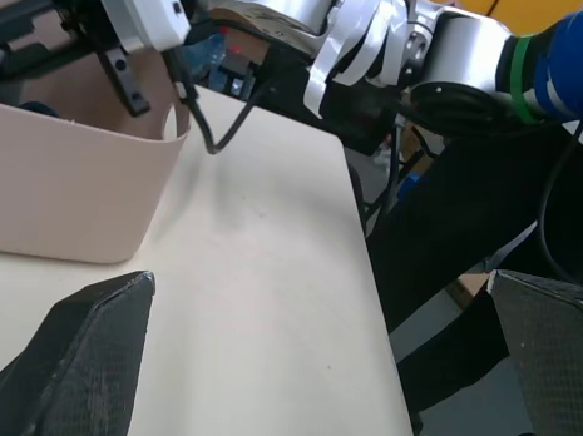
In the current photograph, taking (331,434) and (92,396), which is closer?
(92,396)

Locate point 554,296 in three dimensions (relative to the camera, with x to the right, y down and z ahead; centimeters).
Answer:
(4.3, 1.3, 8.0)

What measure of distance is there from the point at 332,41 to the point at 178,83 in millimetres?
125

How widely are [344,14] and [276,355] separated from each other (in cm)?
23.3

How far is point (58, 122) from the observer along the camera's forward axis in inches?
9.06

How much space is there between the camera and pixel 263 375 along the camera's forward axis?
0.284 metres

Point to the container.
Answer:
(5, 177)

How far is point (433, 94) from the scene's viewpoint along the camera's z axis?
14.55 inches

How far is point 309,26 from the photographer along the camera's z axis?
34.3 centimetres

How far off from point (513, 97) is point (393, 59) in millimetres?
89

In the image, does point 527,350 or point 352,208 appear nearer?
point 527,350

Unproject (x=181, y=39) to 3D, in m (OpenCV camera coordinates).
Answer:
(-0.057, -0.093, 0.258)

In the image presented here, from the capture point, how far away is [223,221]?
1.325ft

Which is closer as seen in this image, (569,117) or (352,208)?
(569,117)

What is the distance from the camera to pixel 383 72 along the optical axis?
37.8 cm

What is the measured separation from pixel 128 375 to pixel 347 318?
0.929 feet

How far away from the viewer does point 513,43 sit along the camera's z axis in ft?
1.158

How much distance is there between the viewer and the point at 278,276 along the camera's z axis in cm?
36.7
